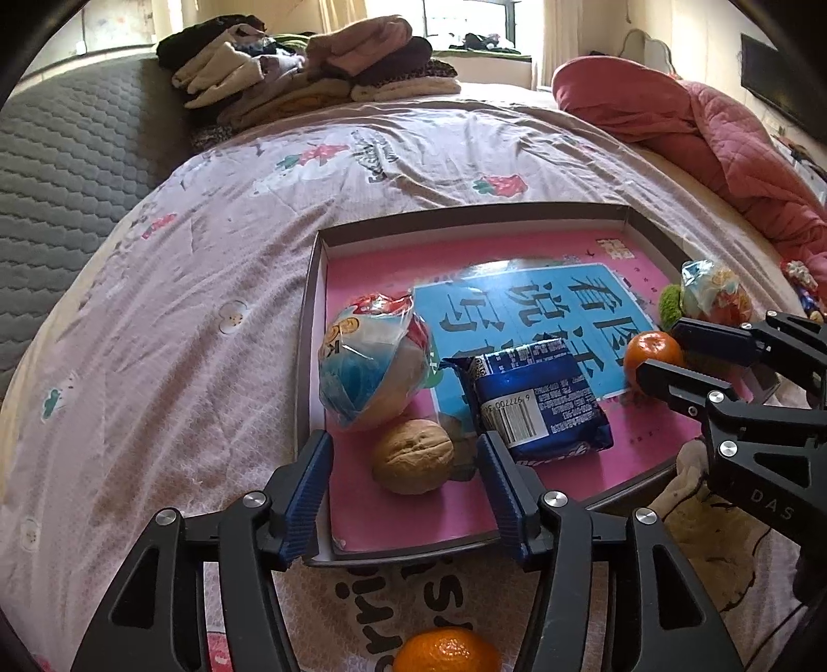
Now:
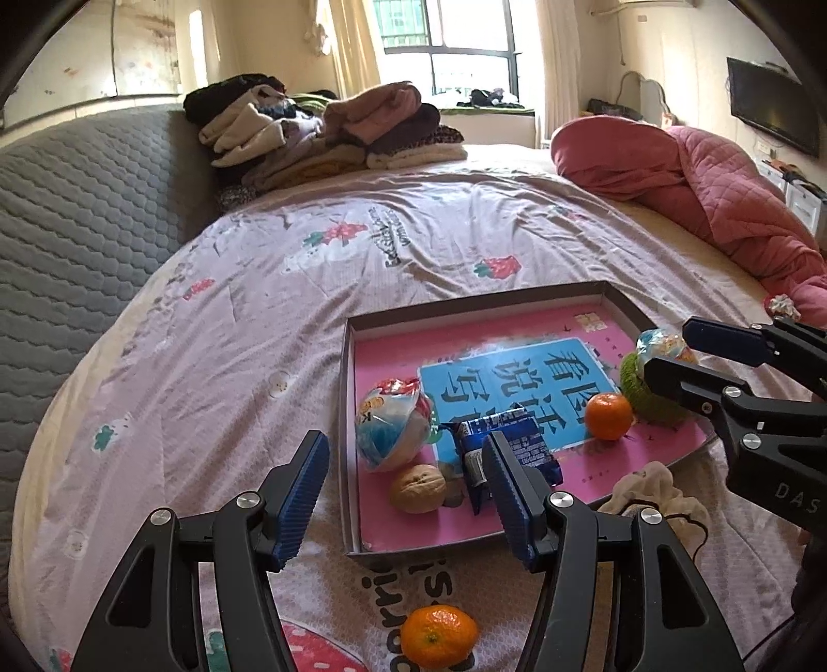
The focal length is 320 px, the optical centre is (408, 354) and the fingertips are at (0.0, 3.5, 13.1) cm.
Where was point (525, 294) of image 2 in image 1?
[538, 209]
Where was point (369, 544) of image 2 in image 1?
[343, 540]
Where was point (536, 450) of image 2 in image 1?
[581, 400]
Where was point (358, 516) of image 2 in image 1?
[327, 501]
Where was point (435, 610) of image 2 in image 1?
[443, 642]
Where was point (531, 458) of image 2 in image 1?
[575, 411]
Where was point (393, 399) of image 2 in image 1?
[373, 321]
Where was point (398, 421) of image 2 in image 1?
[381, 354]
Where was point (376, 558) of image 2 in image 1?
[353, 564]
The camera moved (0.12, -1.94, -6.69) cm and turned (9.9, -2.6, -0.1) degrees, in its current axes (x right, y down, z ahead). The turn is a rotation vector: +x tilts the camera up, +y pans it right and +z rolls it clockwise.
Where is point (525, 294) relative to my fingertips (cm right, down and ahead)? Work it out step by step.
In image 1: (538, 209)
Lens distortion: too large to triangulate
Depth: about 32.0 cm
Right of the camera: about 12.4 cm
Down from the camera: about -6.4 cm
Offset = (right, down, depth) - fingertips = (12.4, -6.4, 32.0) - (0.0, 3.5, 13.1) = (12.4, -9.9, 18.9) cm
Between the fingers? no
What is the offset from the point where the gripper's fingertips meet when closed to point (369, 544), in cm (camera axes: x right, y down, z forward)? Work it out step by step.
In image 1: (343, 540)
Lens distortion: too large to triangulate
Depth: about 17.2 cm
Right of the camera: about -2.4 cm
Down from the camera: about 11.7 cm
Offset = (right, down, depth) - fingertips = (-2.4, 11.7, 17.2) - (0.0, 3.5, 13.1) = (-2.4, 8.2, 4.1) cm
Between the fingers? no
